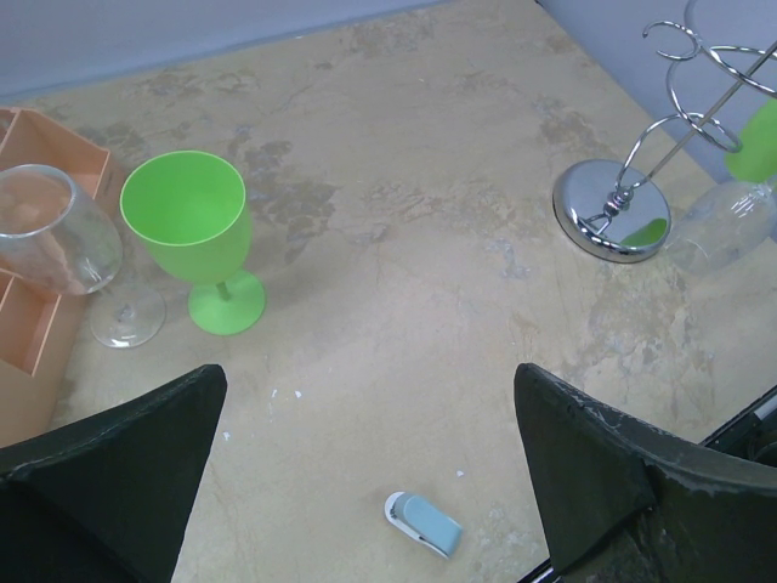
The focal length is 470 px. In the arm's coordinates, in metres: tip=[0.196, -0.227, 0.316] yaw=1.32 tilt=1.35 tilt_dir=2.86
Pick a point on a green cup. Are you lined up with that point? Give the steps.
Green cup: at (185, 205)
Where the gripper would land, going straight down: (342, 493)
Error right in the image ~ -0.138 m
Error up in the image ~ 0.195 m
Image right, in the arm's axes = (cos(yaw), sin(yaw)) = (cos(1.32), sin(1.32)) = (0.248, 0.969)
Image up, in the arm's axes = (-sin(yaw), cos(yaw)) = (-0.969, 0.248)
Move = error right * image right + error up * image up = -0.138 * (0.248, 0.969) + 0.195 * (-0.969, 0.248) = (-0.223, -0.085) m
New position = tip + move = (0.196, -0.227) + (-0.223, -0.085) = (-0.027, -0.312) m
Length of the move = sqrt((-0.223)**2 + (-0.085)**2) = 0.239 m
Lined up (within 0.02 m)? 0.239 >= 0.02, so no
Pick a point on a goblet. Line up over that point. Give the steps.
Goblet: at (61, 243)
Where the gripper would land, going straight down: (342, 493)
Error right in the image ~ -0.191 m
Error up in the image ~ 0.126 m
Image right, in the arm's axes = (cos(yaw), sin(yaw)) = (cos(1.32), sin(1.32)) = (0.248, 0.969)
Image up, in the arm's axes = (-sin(yaw), cos(yaw)) = (-0.969, 0.248)
Move = error right * image right + error up * image up = -0.191 * (0.248, 0.969) + 0.126 * (-0.969, 0.248) = (-0.169, -0.154) m
New position = tip + move = (0.196, -0.227) + (-0.169, -0.154) = (0.027, -0.381) m
Length of the move = sqrt((-0.169)**2 + (-0.154)**2) = 0.229 m
Lined up before moving (within 0.02 m)? 0.229 >= 0.02, so no
